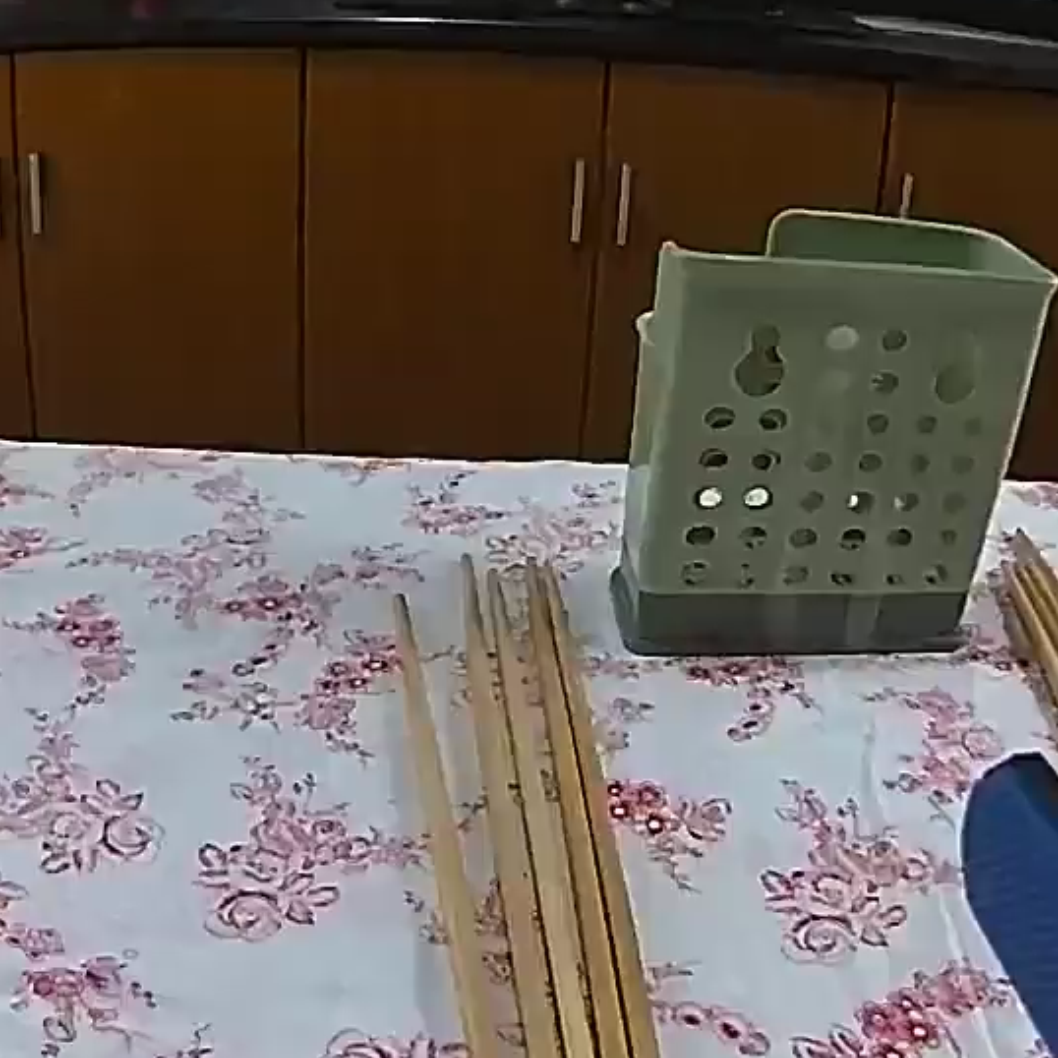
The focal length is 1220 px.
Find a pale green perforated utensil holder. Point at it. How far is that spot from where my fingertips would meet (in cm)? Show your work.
Where the fingertips would meet: pixel (460, 745), depth ≈ 13.1 cm
Pale green perforated utensil holder: pixel (832, 388), depth ≈ 37.5 cm
Ahead = object depth − fingertip depth = 37.5 − 13.1 = 24.4 cm
Right of the fingertips ≈ 11.8 cm
Down from the fingertips ≈ -4.8 cm
Total distance = √(ahead² + right² + down²) = √(24.4² + 11.8² + (-4.8)²) = 27.5 cm
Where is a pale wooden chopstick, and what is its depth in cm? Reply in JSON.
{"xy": [482, 663], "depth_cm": 40.0}
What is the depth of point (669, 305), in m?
0.368
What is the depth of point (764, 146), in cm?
150.7
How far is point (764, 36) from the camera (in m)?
1.477
